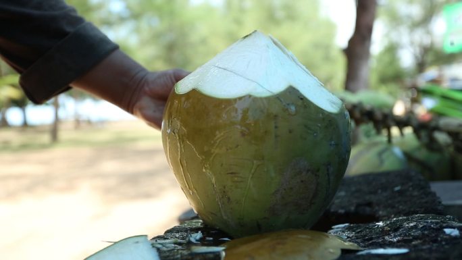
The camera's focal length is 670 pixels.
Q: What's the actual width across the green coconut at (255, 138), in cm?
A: 18.0 cm.
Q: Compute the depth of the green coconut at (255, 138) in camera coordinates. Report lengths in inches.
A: 24.2 in.
